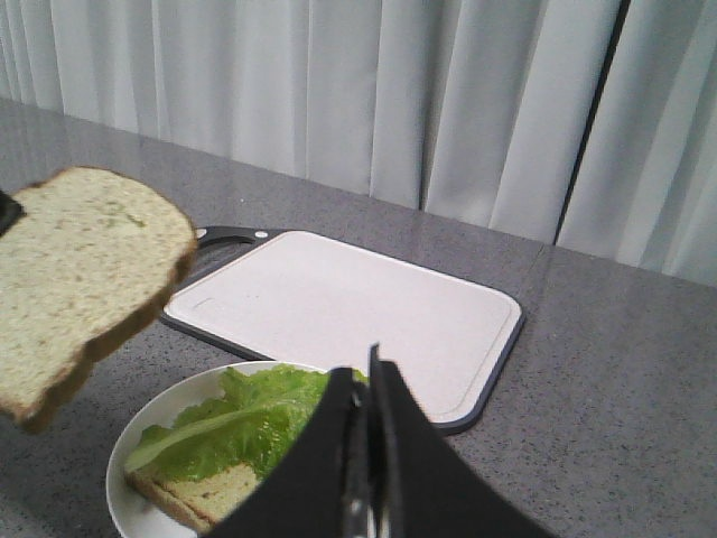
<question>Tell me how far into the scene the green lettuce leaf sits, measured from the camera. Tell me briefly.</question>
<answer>Close to 35.4 centimeters.</answer>
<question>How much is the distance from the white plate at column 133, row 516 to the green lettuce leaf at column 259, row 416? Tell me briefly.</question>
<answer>Around 8.8 centimeters.</answer>
